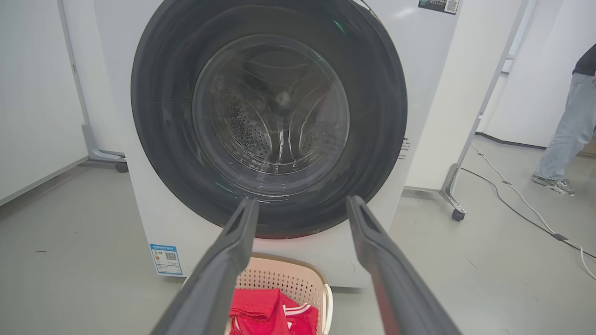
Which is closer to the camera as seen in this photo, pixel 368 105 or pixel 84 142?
pixel 368 105

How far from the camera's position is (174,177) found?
17.21 inches

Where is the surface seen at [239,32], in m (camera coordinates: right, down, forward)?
(-0.096, -0.237, 0.364)

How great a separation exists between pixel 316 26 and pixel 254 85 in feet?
0.481

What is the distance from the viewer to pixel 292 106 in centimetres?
43.8

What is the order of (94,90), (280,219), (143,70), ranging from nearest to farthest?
(143,70), (280,219), (94,90)

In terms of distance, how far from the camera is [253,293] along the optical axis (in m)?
0.515

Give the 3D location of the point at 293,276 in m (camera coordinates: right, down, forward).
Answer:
(-0.013, 0.230, 0.536)

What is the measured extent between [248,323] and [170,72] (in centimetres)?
49.8

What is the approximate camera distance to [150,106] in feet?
1.240

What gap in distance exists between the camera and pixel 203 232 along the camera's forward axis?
52.6cm

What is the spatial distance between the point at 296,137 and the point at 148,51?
0.915 feet

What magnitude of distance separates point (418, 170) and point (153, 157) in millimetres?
1119

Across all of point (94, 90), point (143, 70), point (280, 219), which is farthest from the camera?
point (94, 90)

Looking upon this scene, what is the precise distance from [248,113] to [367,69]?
0.231m

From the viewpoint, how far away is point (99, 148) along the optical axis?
106.0 cm

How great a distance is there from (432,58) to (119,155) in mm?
1282

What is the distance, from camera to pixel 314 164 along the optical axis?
1.523ft

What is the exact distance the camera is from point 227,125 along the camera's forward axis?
45.8 centimetres

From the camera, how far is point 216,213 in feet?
1.558

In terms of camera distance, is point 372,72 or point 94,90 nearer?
point 372,72

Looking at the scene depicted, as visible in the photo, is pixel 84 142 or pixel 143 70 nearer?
pixel 143 70

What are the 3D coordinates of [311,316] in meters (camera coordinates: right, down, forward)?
(0.028, 0.310, 0.507)
